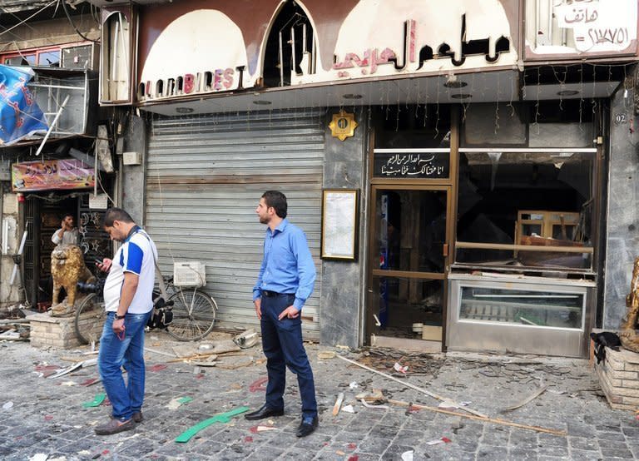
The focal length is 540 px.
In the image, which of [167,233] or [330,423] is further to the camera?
[167,233]

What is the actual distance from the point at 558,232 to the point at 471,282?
4.38 ft

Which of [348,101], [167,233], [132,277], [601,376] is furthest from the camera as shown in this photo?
[167,233]

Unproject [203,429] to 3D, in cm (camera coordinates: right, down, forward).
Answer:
(-103, 177, 482)

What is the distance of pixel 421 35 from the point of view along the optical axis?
6.14 metres

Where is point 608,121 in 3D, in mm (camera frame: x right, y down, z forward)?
(3645, -1369, 6828)

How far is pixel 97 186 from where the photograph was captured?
959cm

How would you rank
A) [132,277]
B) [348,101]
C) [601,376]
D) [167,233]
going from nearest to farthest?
[132,277]
[601,376]
[348,101]
[167,233]

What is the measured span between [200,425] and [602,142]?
231 inches

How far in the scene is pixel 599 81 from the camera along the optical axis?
6.21 m

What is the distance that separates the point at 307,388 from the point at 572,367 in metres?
3.88

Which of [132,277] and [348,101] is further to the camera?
[348,101]

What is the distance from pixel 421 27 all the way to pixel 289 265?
330cm

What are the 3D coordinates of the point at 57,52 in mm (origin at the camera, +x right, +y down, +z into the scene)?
(-4979, -3380, 10305)

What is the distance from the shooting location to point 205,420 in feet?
16.5

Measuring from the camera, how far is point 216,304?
28.7 ft

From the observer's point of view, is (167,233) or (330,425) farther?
(167,233)

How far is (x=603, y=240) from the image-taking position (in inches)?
270

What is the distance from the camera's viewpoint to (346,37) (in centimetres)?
658

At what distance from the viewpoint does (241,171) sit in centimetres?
862

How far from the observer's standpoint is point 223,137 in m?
8.72

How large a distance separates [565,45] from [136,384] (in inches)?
215

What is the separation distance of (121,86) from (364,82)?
13.9ft
